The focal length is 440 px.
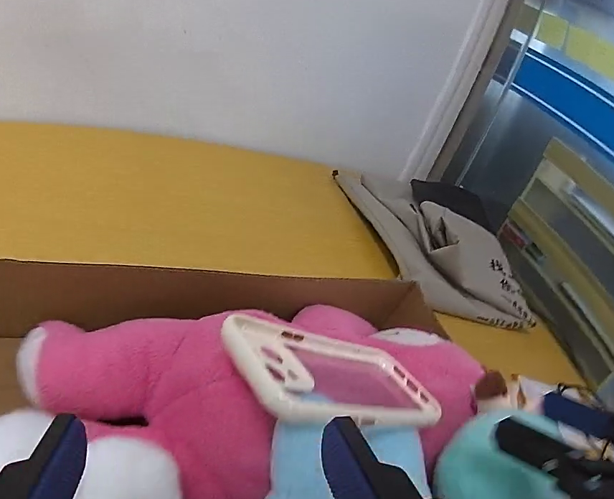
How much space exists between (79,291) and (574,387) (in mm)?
752

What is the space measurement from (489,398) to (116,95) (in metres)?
0.673

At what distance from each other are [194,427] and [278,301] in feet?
0.514

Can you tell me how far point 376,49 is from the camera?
79.2 cm

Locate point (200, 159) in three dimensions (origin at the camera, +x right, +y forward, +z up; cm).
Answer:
(-16.7, 69.2, 14.9)

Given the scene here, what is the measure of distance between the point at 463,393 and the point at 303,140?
0.657 metres

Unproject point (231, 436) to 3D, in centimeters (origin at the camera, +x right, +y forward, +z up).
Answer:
(-3.6, 20.5, -9.3)

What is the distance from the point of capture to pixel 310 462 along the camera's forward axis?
0.186 meters

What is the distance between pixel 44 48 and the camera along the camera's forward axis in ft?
1.794

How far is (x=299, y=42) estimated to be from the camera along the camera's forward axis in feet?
2.378

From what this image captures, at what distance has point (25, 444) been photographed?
0.123 meters

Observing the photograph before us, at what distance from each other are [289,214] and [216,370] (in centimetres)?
45.2

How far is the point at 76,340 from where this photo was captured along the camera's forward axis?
236 millimetres

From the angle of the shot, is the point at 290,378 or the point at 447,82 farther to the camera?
the point at 447,82

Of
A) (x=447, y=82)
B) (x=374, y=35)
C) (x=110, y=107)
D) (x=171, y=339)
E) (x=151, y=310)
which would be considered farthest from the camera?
(x=447, y=82)

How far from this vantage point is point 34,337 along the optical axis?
232mm

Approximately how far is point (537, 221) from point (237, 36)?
0.685 metres

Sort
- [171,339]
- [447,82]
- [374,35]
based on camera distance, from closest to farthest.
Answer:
[171,339], [374,35], [447,82]

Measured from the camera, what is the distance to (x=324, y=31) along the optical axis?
0.730 metres

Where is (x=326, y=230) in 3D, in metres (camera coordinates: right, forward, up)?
(0.029, 0.663, 0.029)

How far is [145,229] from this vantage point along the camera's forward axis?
480 millimetres

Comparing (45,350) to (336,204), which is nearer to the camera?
(45,350)
